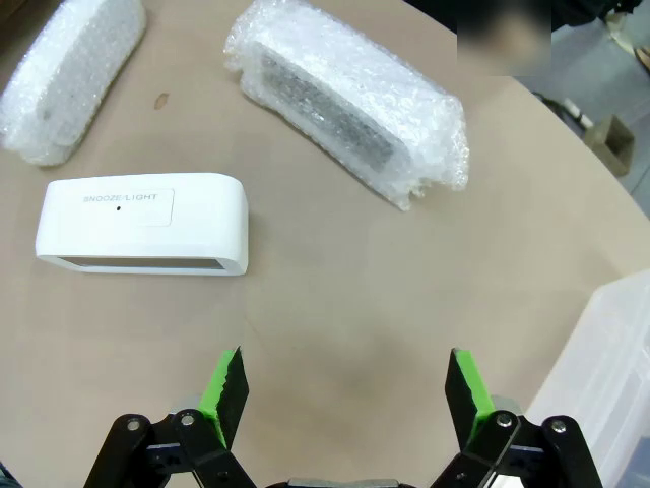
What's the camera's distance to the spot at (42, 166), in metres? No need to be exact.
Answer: ~0.25 metres
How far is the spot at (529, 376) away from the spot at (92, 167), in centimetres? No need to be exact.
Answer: ~40 centimetres
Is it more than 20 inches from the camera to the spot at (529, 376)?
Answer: no
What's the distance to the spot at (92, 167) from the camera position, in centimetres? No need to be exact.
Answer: ~25 centimetres
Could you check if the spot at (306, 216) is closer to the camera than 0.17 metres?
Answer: no
